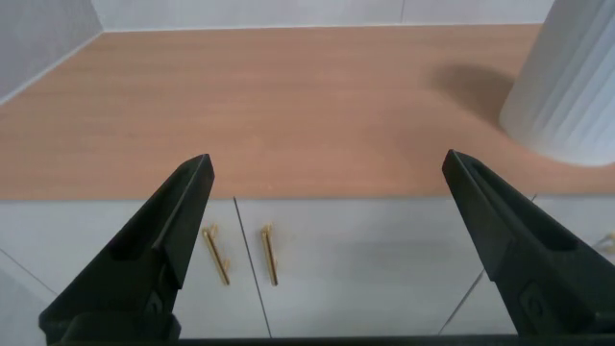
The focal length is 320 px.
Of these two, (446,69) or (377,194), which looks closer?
(377,194)

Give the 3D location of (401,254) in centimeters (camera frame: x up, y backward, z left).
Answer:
(-11.7, -46.6, -14.2)

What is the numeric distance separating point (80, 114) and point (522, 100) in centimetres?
64.3

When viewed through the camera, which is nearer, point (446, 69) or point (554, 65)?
point (554, 65)

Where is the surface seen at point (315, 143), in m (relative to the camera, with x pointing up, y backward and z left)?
(0.043, -0.422, -0.013)

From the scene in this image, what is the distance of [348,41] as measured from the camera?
0.719 metres

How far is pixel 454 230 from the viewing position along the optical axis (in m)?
0.421

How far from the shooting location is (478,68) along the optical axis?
59.5 centimetres

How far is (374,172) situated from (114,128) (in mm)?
385

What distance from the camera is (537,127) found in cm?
37.9

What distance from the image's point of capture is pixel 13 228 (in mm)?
424

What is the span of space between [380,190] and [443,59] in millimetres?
420

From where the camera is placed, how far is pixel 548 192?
1.169 ft

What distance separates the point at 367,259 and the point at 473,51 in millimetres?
508

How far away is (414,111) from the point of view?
1.569 ft

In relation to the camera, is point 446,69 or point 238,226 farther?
point 446,69

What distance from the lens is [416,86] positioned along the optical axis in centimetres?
54.4
